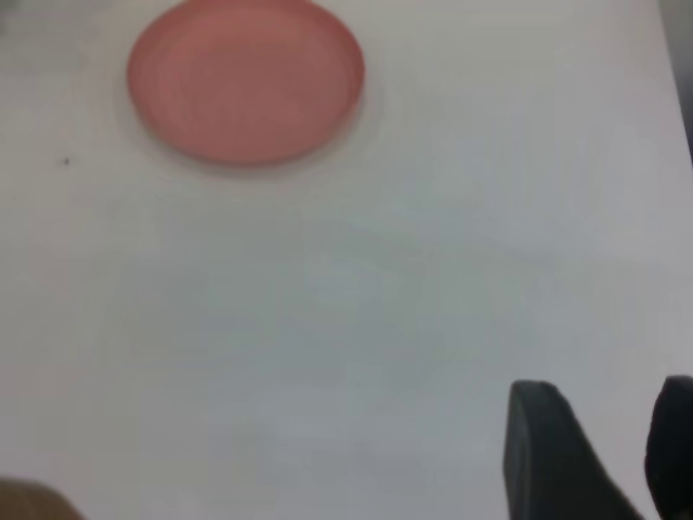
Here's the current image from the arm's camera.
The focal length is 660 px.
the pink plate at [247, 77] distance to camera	0.582 metres
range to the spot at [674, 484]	0.122 metres
